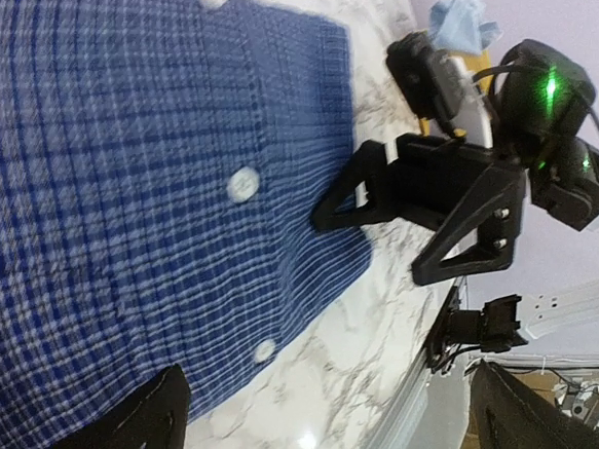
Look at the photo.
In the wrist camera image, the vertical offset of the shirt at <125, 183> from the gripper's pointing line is 2.0 inches up.
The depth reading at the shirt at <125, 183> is 4.1 inches.
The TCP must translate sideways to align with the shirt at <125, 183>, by 2.7 inches to the left.
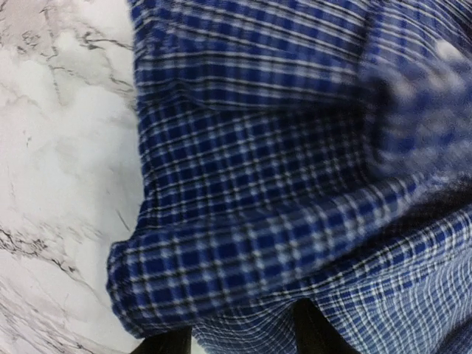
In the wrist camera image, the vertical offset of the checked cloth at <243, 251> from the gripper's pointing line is 1.6 inches up.
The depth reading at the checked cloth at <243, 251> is 2.6 inches.
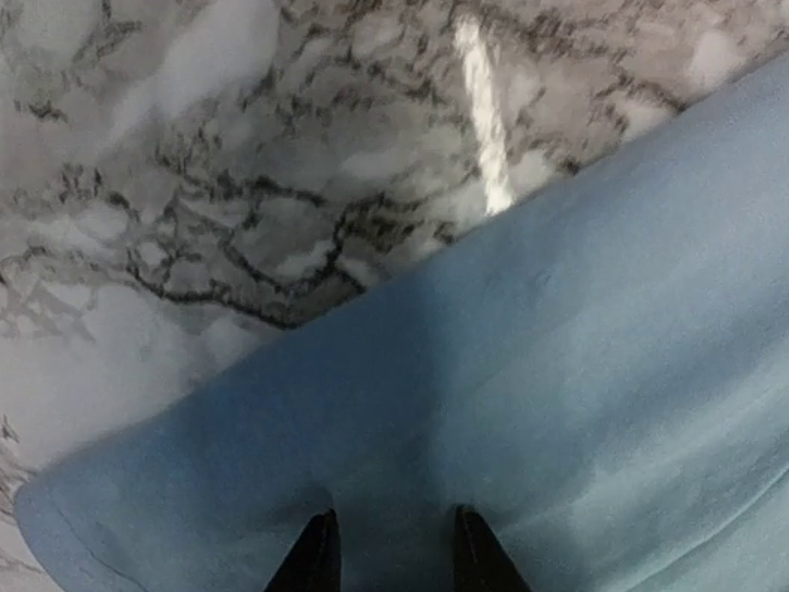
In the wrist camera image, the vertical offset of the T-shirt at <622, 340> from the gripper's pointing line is 1.5 inches up.
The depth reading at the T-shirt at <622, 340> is 3.5 inches.
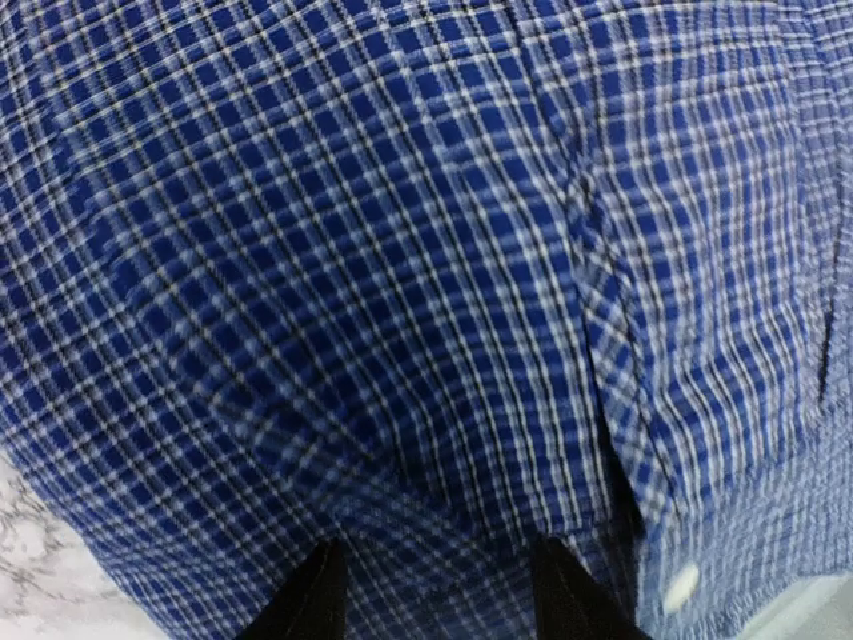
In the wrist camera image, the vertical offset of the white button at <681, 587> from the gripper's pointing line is 2.1 inches down.
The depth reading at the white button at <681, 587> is 5.1 inches.
